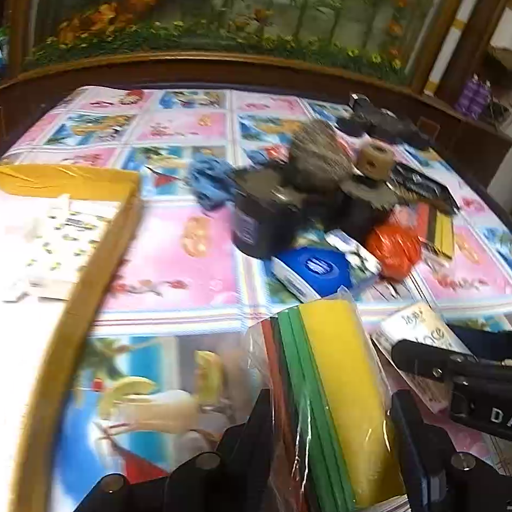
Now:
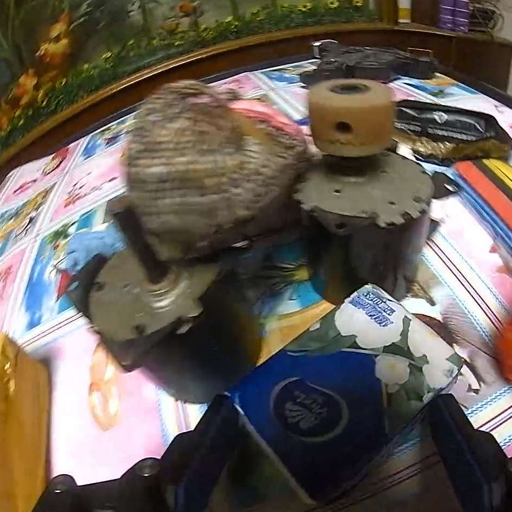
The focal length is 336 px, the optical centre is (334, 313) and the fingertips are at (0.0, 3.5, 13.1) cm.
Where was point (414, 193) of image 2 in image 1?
[388, 200]
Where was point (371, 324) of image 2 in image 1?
[343, 244]
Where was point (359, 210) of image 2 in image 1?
[365, 197]
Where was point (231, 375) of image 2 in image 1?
[277, 250]
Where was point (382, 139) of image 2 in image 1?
[385, 176]
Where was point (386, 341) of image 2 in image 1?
[350, 250]
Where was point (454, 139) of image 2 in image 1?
[419, 193]
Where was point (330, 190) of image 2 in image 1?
[354, 187]
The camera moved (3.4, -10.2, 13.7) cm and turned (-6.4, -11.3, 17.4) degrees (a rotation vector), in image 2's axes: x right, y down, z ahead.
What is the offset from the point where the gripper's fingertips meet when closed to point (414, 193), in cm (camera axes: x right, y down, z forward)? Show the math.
Match in image 1: (388, 200)
Lens distortion: too large to triangulate
Depth ≈ 12.6 cm
Right of the camera ≈ 3.2 cm
Down from the camera ≈ -4.9 cm
Offset = (right, down, depth) − fingertips = (3.2, -4.9, 12.6) − (0.0, 3.5, 13.1) = (3.2, -8.4, -0.5) cm
Between the fingers? no
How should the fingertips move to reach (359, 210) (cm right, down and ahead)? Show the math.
Match in image 1: (365, 197)
Lens distortion: too large to triangulate
Depth ≈ 12.0 cm
Right of the camera = (x − centre x) × depth / focal length = (359 − 334) × 12.0 / 336 = 0.9 cm
Down from the camera = (y − centre y) × depth / focal length = (210 − 313) × 12.0 / 336 = -3.7 cm
Offset = (right, down, depth) − fingertips = (0.9, -3.7, 12.0) − (0.0, 3.5, 13.1) = (0.9, -7.2, -1.1) cm
Between the fingers? no
